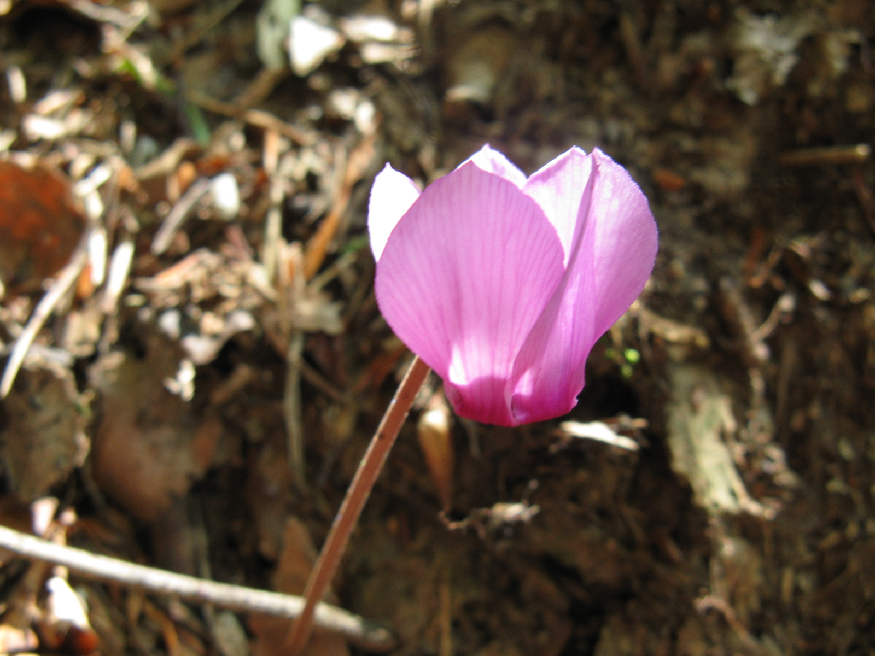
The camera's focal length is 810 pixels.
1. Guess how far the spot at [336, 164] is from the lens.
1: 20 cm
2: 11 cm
2
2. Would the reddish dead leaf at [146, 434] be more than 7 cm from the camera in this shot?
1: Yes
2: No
1
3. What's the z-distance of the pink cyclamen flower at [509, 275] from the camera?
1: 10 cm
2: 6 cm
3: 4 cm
2
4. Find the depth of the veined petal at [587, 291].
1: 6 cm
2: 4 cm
1
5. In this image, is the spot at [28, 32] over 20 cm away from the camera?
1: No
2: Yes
1
